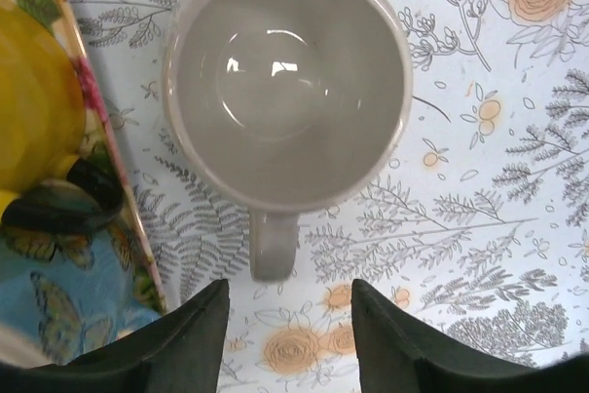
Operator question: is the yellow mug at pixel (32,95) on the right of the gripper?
no

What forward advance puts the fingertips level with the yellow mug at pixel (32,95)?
about 4.9cm

